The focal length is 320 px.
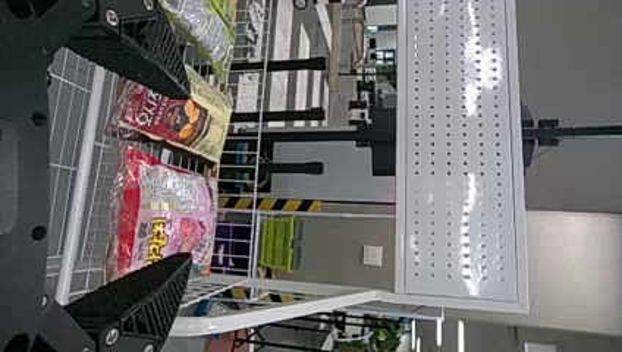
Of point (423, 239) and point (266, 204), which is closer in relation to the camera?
point (423, 239)

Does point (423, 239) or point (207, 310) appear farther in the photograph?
point (207, 310)

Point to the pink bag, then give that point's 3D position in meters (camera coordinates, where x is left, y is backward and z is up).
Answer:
[165, 213], at (0.190, -0.399, -0.049)

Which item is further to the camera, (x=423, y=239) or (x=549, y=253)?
(x=549, y=253)

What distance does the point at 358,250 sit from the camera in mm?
2130

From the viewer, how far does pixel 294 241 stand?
1.982 meters

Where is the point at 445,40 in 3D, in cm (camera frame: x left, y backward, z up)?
(-24.7, -60.3, 25.6)

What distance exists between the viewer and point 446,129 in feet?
1.854

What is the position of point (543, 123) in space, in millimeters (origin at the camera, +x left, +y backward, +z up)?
(-959, -1330, 214)

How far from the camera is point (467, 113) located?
22.49 inches

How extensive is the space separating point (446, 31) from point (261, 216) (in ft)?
5.365

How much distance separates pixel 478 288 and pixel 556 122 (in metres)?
1.175

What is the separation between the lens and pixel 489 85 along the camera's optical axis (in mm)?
580

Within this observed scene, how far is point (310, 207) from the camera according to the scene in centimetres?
226.5

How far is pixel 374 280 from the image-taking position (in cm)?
207.6

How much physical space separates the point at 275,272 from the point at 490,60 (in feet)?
6.045

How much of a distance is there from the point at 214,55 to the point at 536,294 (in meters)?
2.198

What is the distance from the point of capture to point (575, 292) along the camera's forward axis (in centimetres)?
183.6
